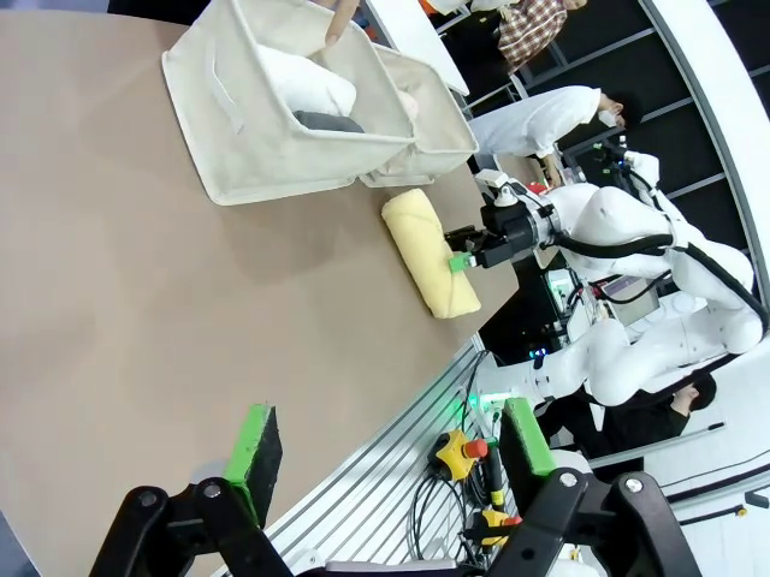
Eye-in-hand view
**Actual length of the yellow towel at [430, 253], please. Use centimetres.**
~21.7 centimetres

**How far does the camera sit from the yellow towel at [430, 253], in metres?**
~0.687 metres

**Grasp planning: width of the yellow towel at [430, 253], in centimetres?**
~7.7 centimetres

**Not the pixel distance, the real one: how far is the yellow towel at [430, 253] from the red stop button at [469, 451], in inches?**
~16.1 inches

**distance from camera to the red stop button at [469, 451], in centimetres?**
~81.5 centimetres

